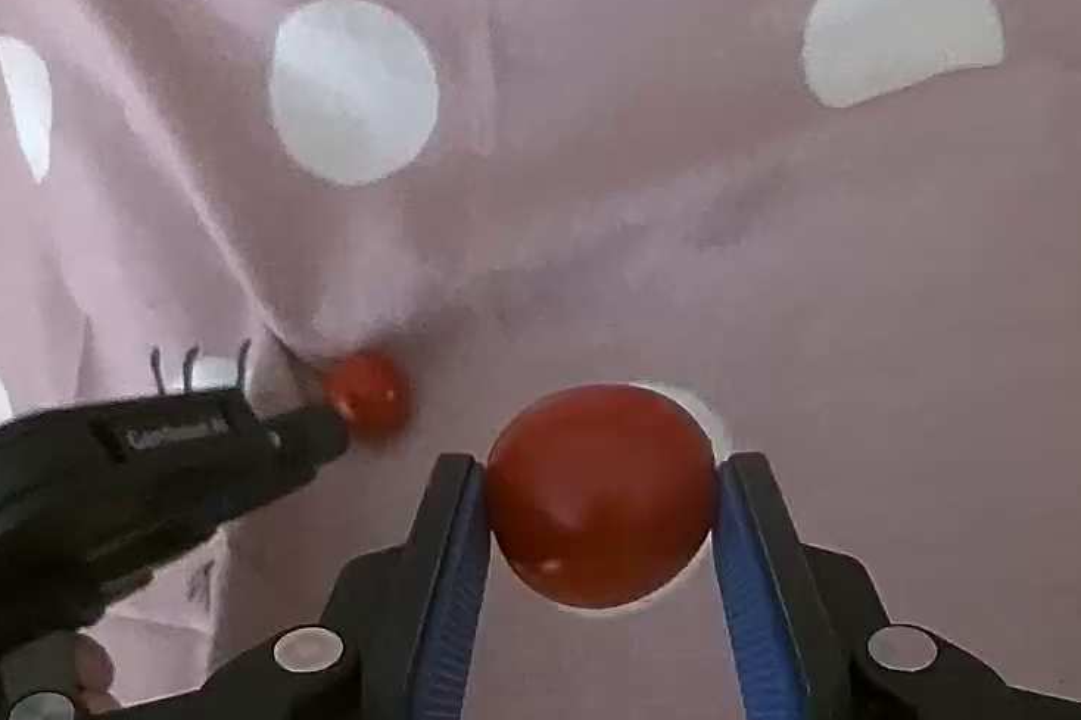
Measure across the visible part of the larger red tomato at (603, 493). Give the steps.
Physical size ~ 3.2 cm
Endpoints: (603, 383), (603, 613)
Size in pixels = 613 - 383 = 230 px
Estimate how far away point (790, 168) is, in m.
0.26
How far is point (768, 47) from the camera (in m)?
0.30
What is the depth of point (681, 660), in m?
0.21
